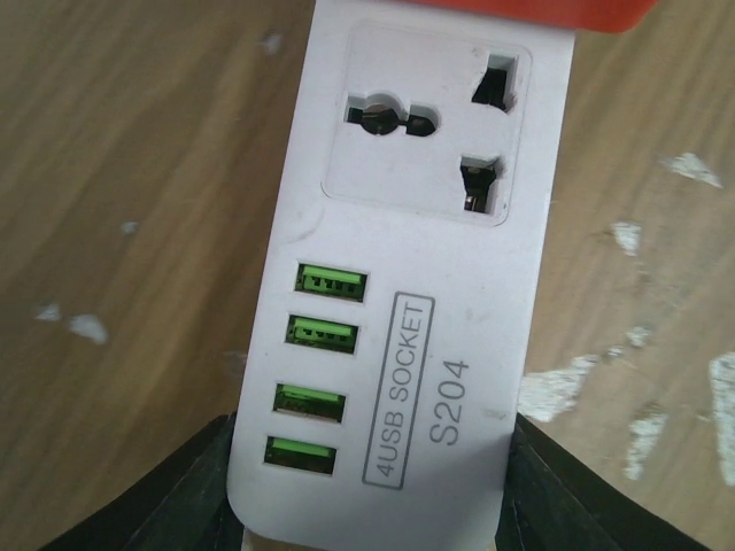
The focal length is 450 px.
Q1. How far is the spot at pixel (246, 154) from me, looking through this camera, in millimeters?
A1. That's 112 mm.

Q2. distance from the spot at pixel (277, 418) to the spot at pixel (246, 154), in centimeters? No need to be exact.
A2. I'd say 7 cm.

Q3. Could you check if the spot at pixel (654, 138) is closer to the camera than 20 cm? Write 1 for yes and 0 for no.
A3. 1

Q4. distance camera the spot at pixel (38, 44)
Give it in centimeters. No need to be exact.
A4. It's roughly 11 cm from the lens.

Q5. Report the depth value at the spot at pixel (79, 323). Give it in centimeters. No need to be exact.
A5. About 11 cm from the camera.

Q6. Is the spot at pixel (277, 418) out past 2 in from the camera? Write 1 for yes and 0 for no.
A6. 1

